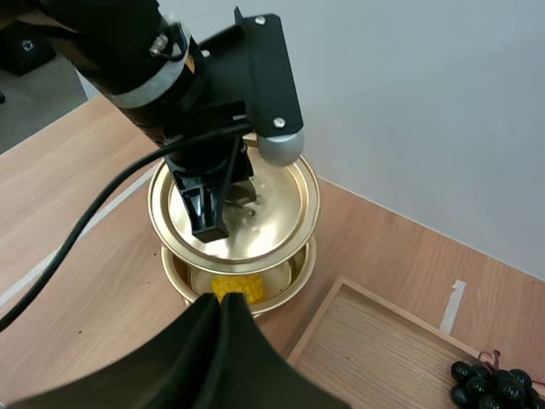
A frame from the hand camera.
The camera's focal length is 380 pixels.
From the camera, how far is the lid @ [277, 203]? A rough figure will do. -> approximately 0.39 meters
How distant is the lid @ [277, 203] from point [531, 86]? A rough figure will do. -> approximately 0.26 meters
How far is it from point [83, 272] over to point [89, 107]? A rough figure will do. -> approximately 0.35 meters
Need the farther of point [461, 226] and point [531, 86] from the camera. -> point [461, 226]
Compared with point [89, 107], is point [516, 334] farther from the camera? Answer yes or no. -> no
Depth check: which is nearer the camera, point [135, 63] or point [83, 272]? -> point [135, 63]
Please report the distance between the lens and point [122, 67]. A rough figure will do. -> approximately 0.21 meters
